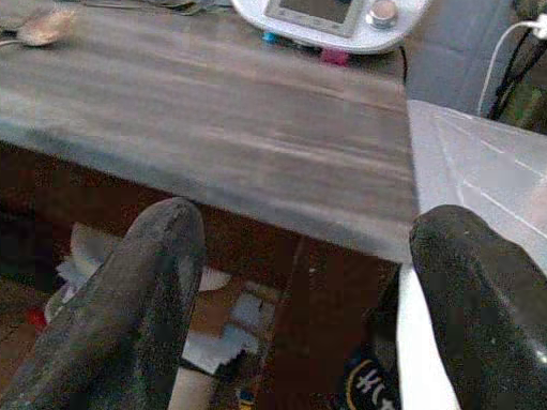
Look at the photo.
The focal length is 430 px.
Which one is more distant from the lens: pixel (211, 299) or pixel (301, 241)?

Pixel (211, 299)

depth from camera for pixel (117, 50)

About 43.0 cm

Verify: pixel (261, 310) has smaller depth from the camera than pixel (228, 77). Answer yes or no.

No

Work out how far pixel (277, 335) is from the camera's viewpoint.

About 33.4 cm

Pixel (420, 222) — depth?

About 10.2 cm

